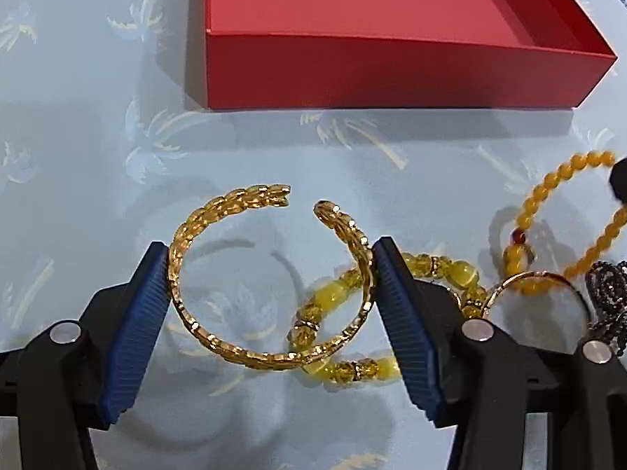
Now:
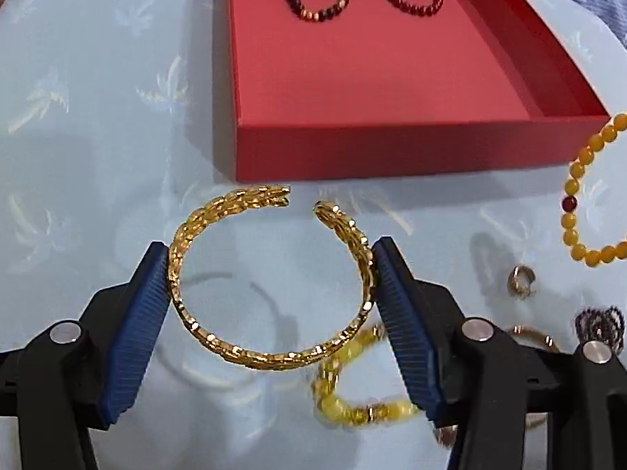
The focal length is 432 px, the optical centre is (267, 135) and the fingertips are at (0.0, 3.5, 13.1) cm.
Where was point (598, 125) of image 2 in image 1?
[603, 66]
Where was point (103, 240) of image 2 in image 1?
[62, 170]
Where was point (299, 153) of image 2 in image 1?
[279, 78]
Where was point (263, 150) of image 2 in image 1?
[238, 73]
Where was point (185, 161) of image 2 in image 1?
[155, 88]
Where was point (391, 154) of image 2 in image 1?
[379, 78]
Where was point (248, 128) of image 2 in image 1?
[218, 39]
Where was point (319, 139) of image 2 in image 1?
[301, 63]
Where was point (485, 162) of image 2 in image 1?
[482, 98]
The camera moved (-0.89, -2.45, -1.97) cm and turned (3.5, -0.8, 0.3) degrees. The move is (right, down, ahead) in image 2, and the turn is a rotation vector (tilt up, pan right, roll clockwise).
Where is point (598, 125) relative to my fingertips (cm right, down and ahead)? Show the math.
Same point in image 1: (603, 66)
Lens distortion: too large to triangulate
Estimated depth ~ 21.7 cm
Right of the camera ~ 21.2 cm
Down from the camera ~ -0.6 cm
From the fingertips = (right, down, depth) - fingertips = (21.2, -0.6, 21.7) - (0.0, 3.5, 13.1) = (21.2, -4.1, 8.6) cm
Between the fingers? no
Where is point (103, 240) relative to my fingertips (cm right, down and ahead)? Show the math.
Same point in image 1: (62, 170)
Lens distortion: too large to triangulate
Estimated depth ~ 19.7 cm
Right of the camera ~ -8.1 cm
Down from the camera ~ 5.2 cm
From the fingertips = (right, down, depth) - fingertips = (-8.1, 5.2, 19.7) - (0.0, 3.5, 13.1) = (-8.1, 1.7, 6.6) cm
Between the fingers? no
